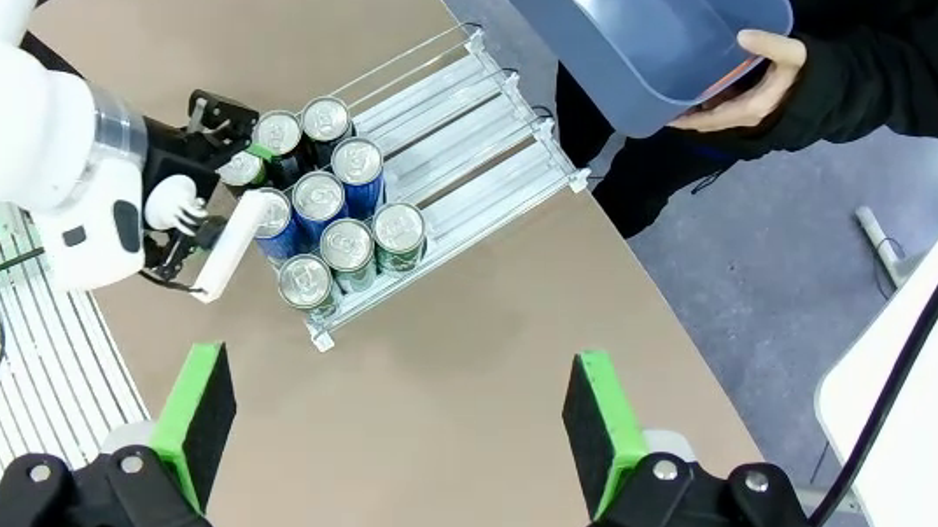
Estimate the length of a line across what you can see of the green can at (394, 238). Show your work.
Real size ≈ 4.7 cm
Opposite edges: (375, 240), (423, 235)
Size in pixels = √((423 - 375)² + (240 - 235)²) = 48 px
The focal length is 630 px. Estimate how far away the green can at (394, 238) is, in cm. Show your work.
Depth = focal length × real size / size in pixels = 630 × 4.7 / 48 = 61.7 cm
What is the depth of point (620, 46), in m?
0.558
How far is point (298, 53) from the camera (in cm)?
82.3
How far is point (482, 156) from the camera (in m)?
0.765
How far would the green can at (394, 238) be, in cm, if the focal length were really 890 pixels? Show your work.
Depth = focal length × real size / size in pixels = 890 × 4.7 / 48 = 87.1 cm
